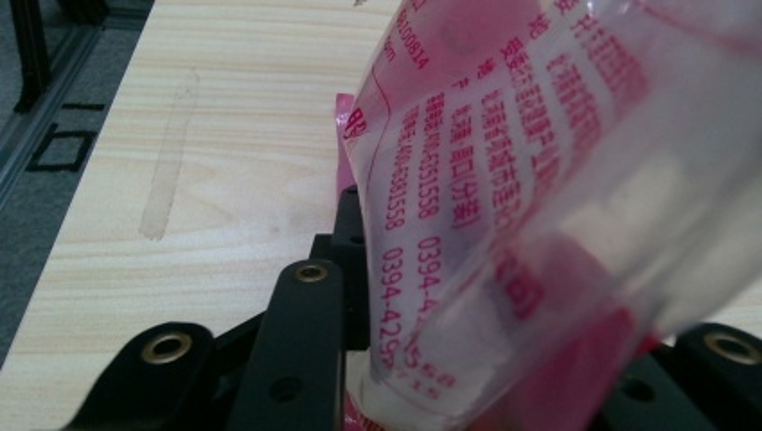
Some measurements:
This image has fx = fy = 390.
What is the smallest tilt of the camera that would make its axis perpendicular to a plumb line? 60°
